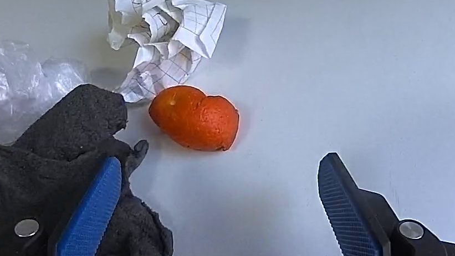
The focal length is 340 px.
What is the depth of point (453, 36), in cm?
17.1
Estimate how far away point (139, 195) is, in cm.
15.2
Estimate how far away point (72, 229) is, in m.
0.075
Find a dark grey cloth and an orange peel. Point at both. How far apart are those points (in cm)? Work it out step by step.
Dark grey cloth: at (62, 162), depth ≈ 12.7 cm
Orange peel: at (194, 117), depth ≈ 14.8 cm
Difference in the image plane ≈ 5.6 cm
Depth difference = 14.8 - 12.7 = 2.1 cm
Straight-line distance = sqrt(difference in the image plane^2 + depth difference^2) = sqrt(5.6^2 + 2.1^2) = 6.0 cm
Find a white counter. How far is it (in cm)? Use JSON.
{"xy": [439, 62], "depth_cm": 16.2}
